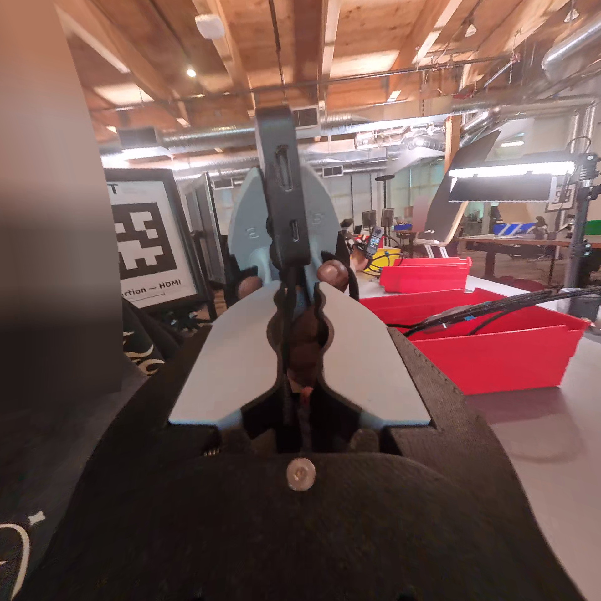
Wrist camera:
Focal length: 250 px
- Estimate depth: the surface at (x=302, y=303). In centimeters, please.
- 16.0 cm.
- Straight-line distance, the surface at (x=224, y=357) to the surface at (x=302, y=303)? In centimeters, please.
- 8.4 cm.
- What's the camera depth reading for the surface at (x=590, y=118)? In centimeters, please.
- 403.7 cm.
